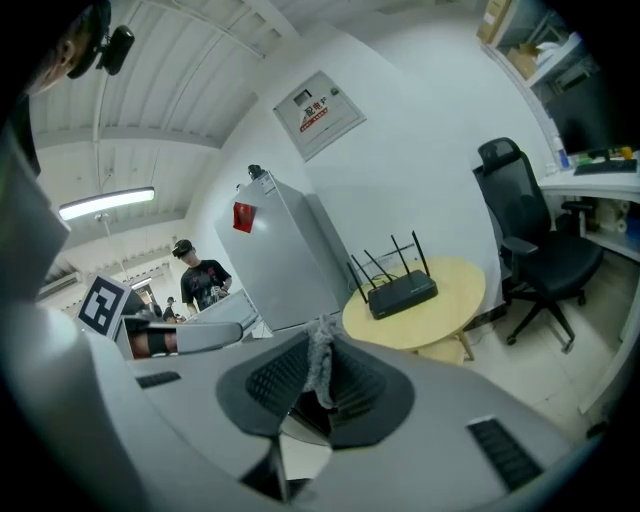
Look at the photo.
[request] From the camera, how far is the surface at (185, 221)? (in cm) A rough figure will do. Number only.
[reply] 232
[request] What depth would a depth sensor at the camera report for the router? (in cm) A rough figure will do. Number only.
[reply] 50
